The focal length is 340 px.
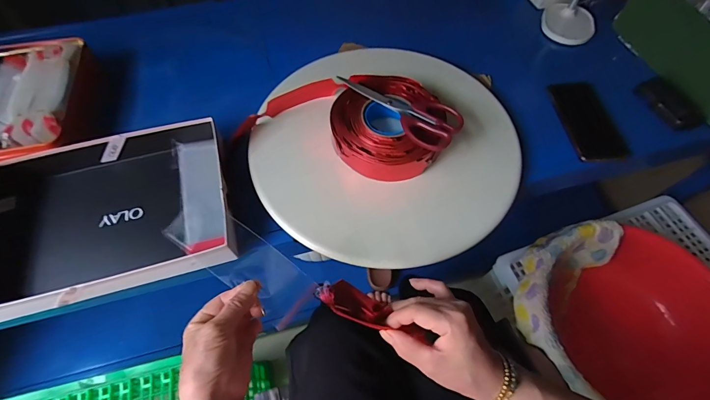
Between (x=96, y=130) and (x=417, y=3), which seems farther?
(x=417, y=3)

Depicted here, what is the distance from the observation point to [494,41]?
0.873m

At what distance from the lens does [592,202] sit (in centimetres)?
124.2

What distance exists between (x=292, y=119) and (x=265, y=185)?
118 mm

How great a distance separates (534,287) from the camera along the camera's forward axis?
56.7cm

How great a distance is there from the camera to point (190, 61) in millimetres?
701

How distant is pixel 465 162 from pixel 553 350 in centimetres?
31.4

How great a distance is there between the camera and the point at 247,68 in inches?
30.22

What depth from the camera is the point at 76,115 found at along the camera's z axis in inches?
20.82

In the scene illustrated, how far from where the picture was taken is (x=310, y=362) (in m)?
0.495

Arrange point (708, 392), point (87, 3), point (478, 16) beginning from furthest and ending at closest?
point (87, 3) → point (478, 16) → point (708, 392)

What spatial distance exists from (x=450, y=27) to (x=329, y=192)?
77.9 centimetres

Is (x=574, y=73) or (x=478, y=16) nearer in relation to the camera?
(x=574, y=73)

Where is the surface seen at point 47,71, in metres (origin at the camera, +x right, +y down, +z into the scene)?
(-0.494, -0.205, 0.550)

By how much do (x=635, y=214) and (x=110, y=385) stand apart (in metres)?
1.102

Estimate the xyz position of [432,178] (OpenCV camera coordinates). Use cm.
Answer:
(11.6, -3.3, 51.3)

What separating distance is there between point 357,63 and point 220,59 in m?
0.332

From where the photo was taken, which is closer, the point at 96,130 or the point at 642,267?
the point at 96,130

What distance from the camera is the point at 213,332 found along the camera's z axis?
0.299 m

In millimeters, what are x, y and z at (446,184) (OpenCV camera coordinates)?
(135, -24, 505)

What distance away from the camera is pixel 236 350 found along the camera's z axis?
12.21 inches

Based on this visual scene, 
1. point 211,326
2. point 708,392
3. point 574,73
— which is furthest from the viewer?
point 574,73

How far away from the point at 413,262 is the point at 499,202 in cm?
15.0
